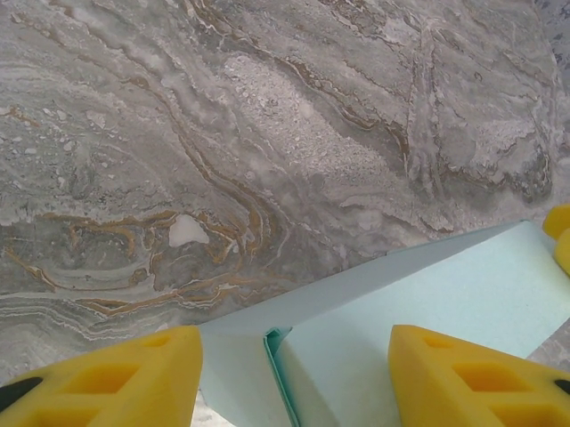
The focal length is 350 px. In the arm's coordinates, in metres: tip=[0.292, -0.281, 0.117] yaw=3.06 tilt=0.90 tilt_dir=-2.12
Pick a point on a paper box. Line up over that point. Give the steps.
Paper box: pixel (297, 359)
Where the gripper would land: (294, 345)
Gap right in the image ≈ -0.003 m
Gap up in the image ≈ -0.003 m
Image right, in the arm's axes = (cos(yaw), sin(yaw)) = (cos(3.06), sin(3.06)) = (-0.997, 0.082)
Image up, in the arm's axes = (-sin(yaw), cos(yaw)) = (-0.082, -0.997)
Move = gap right × image right + gap up × image up = -0.003 × (-0.997, 0.082) + (-0.003) × (-0.082, -0.997) = (0.003, 0.003) m
New position = tip + move = (0.292, -0.281) + (0.003, 0.003) = (0.295, -0.278) m
Length of the move = √(0.003² + 0.003²) = 0.004 m
Lined up already (within 0.02 m)? 0.004 < 0.02, so yes
